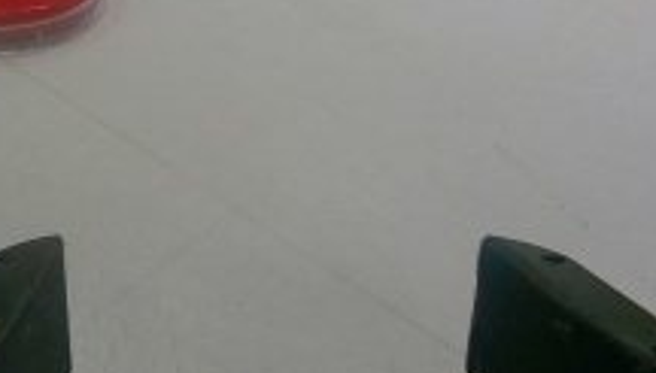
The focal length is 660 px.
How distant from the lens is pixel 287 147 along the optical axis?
0.226 metres

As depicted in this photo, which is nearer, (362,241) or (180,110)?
(362,241)

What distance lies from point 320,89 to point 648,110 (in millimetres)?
122

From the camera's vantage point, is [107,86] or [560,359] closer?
[560,359]

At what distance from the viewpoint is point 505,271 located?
96 millimetres

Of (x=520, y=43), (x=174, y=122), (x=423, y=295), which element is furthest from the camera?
(x=520, y=43)

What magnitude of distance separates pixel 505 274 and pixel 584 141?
0.561 ft

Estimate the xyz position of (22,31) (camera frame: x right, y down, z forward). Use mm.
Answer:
(-117, -60, 244)

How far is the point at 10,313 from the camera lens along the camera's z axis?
0.072 meters

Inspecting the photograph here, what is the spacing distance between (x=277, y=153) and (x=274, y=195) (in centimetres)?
2.1

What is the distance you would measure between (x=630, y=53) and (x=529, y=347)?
0.246 meters

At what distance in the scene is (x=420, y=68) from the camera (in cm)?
27.4

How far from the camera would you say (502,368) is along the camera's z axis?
96mm

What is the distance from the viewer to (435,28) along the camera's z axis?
0.981 feet

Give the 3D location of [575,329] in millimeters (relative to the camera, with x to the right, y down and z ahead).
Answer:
(28, 17, 80)

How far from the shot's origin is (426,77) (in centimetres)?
27.0

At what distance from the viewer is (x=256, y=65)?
0.261 meters

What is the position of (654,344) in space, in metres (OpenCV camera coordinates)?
(0.033, 0.017, 0.074)

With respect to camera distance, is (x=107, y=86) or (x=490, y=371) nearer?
(x=490, y=371)

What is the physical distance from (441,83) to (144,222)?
5.26 inches

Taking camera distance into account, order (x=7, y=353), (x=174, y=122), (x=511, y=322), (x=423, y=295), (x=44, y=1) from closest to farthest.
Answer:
1. (x=7, y=353)
2. (x=511, y=322)
3. (x=423, y=295)
4. (x=174, y=122)
5. (x=44, y=1)

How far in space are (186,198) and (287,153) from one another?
0.132ft

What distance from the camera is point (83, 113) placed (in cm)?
22.4
